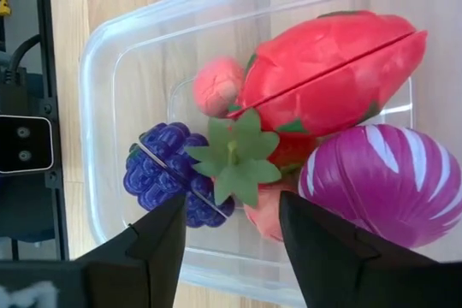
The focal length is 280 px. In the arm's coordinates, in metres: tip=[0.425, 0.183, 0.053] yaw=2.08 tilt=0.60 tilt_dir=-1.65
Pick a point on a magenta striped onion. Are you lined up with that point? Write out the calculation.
Magenta striped onion: pixel (380, 185)
Going straight down, the gripper lands at: (240, 198)
Gap right in the image ~ 0.050 m
Gap up in the image ~ 0.010 m
Image right, in the arm's axes = (cos(yaw), sin(yaw)) = (cos(2.08), sin(2.08)) = (-0.487, 0.873)
Image up, in the arm's axes = (-sin(yaw), cos(yaw)) = (-0.873, -0.487)
Move = gap right * image right + gap up * image up = 0.050 * (-0.487, 0.873) + 0.010 * (-0.873, -0.487) = (-0.033, 0.039) m
Target = tip + move = (0.425, 0.183) + (-0.033, 0.039) = (0.392, 0.222) m
Length of the move = sqrt((-0.033)**2 + 0.039**2) = 0.051 m
Lined up (within 0.02 m)? 0.051 >= 0.02, so no
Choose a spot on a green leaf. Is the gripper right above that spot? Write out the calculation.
Green leaf: pixel (248, 163)
Going straight down, the gripper lands at: (240, 198)
Gap right in the image ~ 0.003 m
Gap up in the image ~ 0.014 m
Image right, in the arm's axes = (cos(yaw), sin(yaw)) = (cos(2.08), sin(2.08)) = (-0.487, 0.873)
Image up, in the arm's axes = (-sin(yaw), cos(yaw)) = (-0.873, -0.487)
Move = gap right * image right + gap up * image up = 0.003 * (-0.487, 0.873) + 0.014 * (-0.873, -0.487) = (-0.014, -0.004) m
Target = tip + move = (0.425, 0.183) + (-0.014, -0.004) = (0.411, 0.179) m
Length of the move = sqrt((-0.014)**2 + (-0.004)**2) = 0.015 m
Lined up (within 0.02 m)? 0.015 < 0.02, so yes
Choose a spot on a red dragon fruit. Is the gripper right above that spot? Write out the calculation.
Red dragon fruit: pixel (333, 63)
Going straight down, the gripper lands at: (240, 198)
Gap right in the image ~ 0.035 m
Gap up in the image ~ 0.050 m
Image right, in the arm's axes = (cos(yaw), sin(yaw)) = (cos(2.08), sin(2.08)) = (-0.487, 0.873)
Image up, in the arm's axes = (-sin(yaw), cos(yaw)) = (-0.873, -0.487)
Move = gap right * image right + gap up * image up = 0.035 * (-0.487, 0.873) + 0.050 * (-0.873, -0.487) = (-0.061, 0.006) m
Target = tip + move = (0.425, 0.183) + (-0.061, 0.006) = (0.364, 0.189) m
Length of the move = sqrt((-0.061)**2 + 0.006**2) = 0.061 m
Lined up (within 0.02 m)? 0.061 >= 0.02, so no
